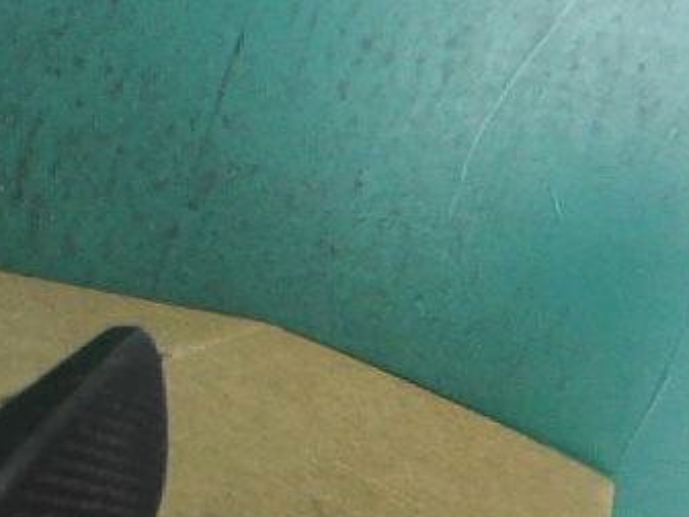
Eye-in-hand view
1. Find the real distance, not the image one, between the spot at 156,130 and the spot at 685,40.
15.1 centimetres
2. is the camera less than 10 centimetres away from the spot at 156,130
Nope
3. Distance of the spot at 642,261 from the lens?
26.3 centimetres
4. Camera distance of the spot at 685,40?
25.3 centimetres
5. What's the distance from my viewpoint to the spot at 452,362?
28.1 centimetres
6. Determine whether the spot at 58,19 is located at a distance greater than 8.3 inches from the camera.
Yep
